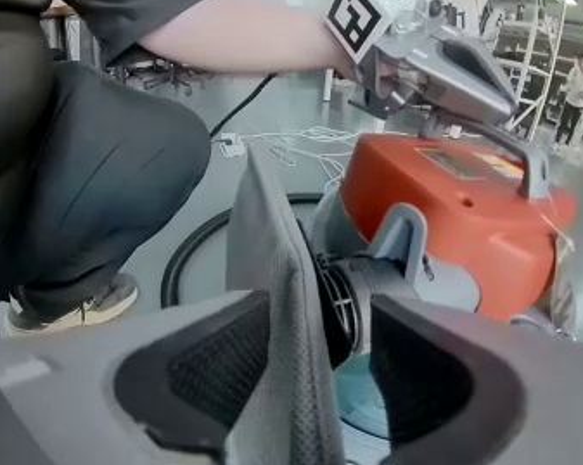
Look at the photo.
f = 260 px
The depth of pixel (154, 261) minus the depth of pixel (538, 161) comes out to 47.6 centimetres.
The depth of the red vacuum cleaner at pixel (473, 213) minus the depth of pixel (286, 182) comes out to -79.3 centimetres.
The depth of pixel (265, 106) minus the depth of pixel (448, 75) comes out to 161.6 centimetres.
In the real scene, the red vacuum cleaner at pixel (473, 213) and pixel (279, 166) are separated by 92.8 centimetres, point to point.
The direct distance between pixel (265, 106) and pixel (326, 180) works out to 117.8 centimetres.
